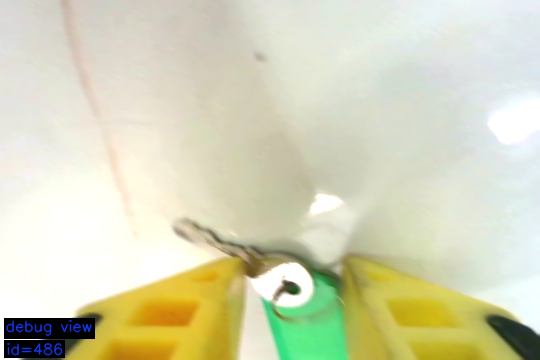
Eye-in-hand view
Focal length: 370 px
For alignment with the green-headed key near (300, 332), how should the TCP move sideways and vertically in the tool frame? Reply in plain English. Adjust 0.1 inches to the right and 0.7 inches down.
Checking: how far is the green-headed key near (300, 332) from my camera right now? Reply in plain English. Somewhere near 3.9 inches.
